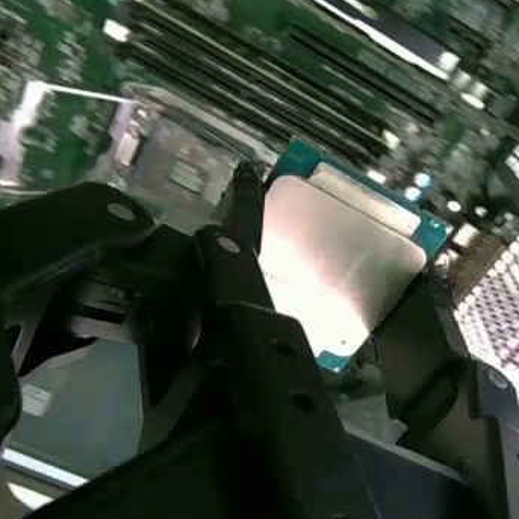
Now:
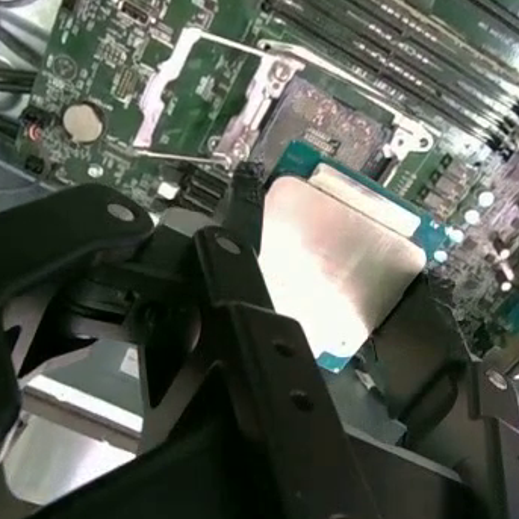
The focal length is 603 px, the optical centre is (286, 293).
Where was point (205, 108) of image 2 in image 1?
[81, 145]
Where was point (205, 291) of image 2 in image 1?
on the gripper
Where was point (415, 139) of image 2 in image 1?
hidden
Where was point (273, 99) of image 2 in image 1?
[142, 137]
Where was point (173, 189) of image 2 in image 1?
hidden
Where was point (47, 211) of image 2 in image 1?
on the gripper
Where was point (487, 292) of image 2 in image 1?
hidden
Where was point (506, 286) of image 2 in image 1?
hidden
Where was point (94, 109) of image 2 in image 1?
out of view
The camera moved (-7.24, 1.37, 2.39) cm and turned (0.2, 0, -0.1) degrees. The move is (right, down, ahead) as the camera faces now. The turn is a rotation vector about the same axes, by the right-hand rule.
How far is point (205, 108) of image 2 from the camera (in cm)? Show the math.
Same point in image 1: (81, 145)
Lens distortion: small
With the camera's turn undone = (81, 145) rotated by (-0.2, 0, 0.1) degrees = (81, 147)
Parallax in x = 81 - 205 = -124 px
Pixels from centre = 81 - 286 = -205 px
Depth = (focal length * move right - pixels from centre * move ahead) / parallax = (603 * (-7.24) - (-205) * 2.39) / (-124) = (-4365.72 - (-489.95)) / (-124) = -3875.77 / (-124) = 31.3 cm
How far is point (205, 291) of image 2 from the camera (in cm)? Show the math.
Same point in image 1: it moves with the camera, so can't triangulate
Depth by eye: about 9.7 cm
